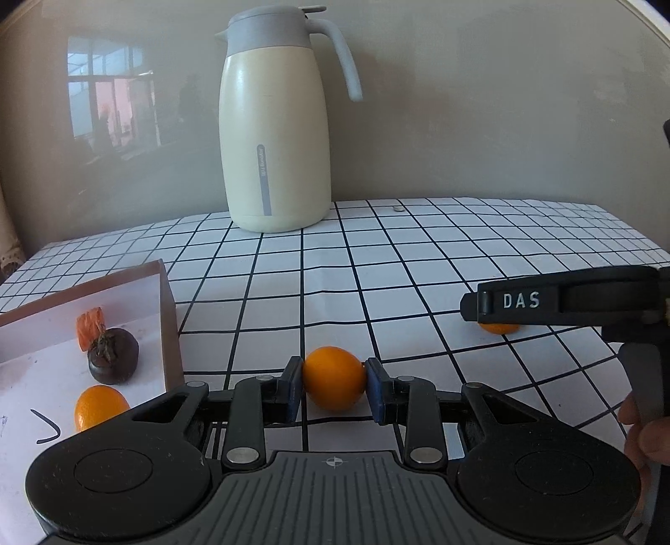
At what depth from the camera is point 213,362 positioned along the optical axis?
0.192m

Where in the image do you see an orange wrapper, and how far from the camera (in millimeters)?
(89, 325), 182 millimeters

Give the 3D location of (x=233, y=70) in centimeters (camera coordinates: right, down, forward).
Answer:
(-10.9, -23.7, 26.5)

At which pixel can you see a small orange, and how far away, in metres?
(101, 406), 0.118 metres

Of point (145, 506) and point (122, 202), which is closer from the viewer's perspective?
point (145, 506)

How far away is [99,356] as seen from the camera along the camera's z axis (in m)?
0.157

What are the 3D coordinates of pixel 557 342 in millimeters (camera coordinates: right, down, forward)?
(167, 40, 187)

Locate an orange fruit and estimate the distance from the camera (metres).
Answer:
(334,377), 0.130 metres

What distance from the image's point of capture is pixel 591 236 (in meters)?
0.348

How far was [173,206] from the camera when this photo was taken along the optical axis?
442 millimetres

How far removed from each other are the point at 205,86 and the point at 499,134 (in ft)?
1.524

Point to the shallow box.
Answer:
[166, 302]

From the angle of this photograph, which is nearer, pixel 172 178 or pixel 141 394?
pixel 141 394

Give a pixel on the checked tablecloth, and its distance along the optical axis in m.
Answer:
[419, 260], 0.293 m

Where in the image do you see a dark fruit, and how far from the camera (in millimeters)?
[113,356], 160 millimeters

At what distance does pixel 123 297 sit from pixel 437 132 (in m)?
0.458

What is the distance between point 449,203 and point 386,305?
27.5cm

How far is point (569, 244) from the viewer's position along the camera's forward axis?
0.324 m

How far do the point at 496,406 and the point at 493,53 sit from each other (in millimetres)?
529

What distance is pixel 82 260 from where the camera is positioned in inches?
13.25

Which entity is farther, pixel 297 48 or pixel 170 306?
pixel 297 48

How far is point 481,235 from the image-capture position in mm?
341

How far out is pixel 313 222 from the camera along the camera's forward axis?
367 mm
